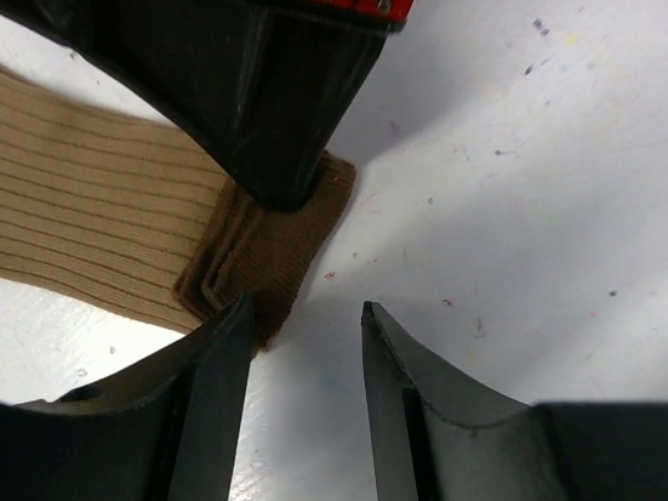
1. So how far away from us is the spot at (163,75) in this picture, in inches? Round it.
4 inches
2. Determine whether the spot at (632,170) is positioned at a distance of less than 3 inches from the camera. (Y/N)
N
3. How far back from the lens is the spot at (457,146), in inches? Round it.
7 inches
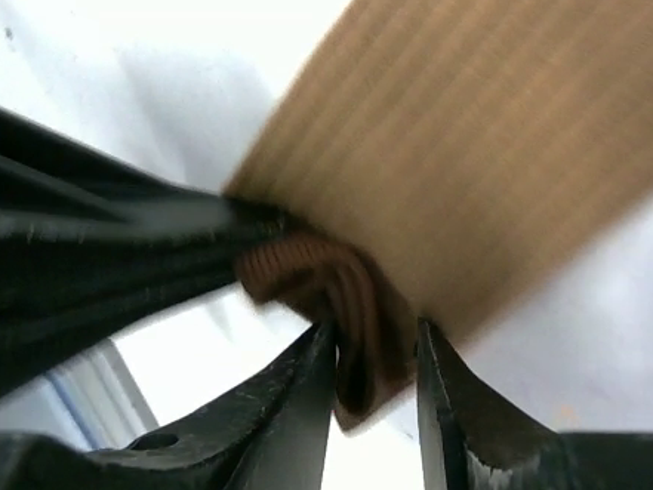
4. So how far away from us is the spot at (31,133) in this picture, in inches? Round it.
6 inches
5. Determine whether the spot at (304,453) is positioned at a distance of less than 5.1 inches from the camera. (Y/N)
Y
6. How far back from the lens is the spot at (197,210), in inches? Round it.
5 inches
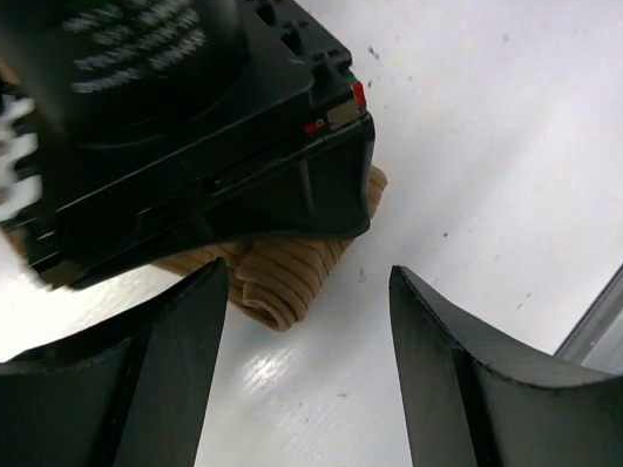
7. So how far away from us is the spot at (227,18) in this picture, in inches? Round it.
4 inches
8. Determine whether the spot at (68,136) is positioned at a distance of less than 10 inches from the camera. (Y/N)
Y
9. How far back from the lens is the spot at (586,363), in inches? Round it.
10 inches
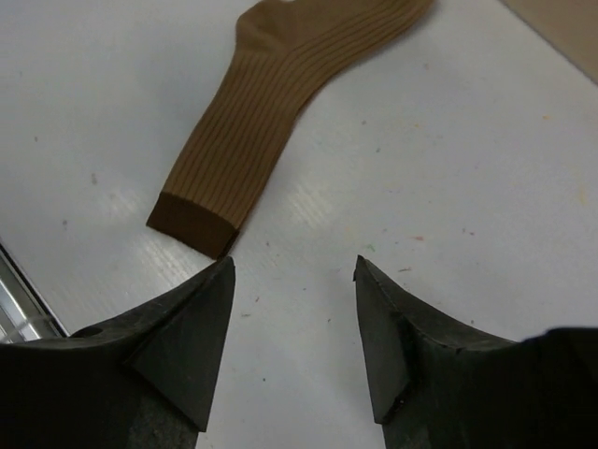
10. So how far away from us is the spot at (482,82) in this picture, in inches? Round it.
12 inches
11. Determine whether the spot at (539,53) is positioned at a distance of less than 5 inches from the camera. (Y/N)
N
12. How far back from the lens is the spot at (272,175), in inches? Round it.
12 inches
